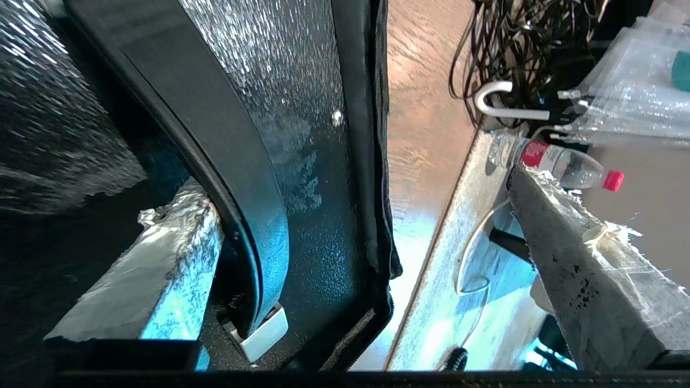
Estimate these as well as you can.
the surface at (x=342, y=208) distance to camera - 409 mm
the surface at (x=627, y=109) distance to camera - 466 mm
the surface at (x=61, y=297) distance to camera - 241 mm
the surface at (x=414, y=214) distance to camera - 596 mm
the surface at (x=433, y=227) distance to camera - 660 mm
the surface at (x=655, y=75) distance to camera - 454 mm
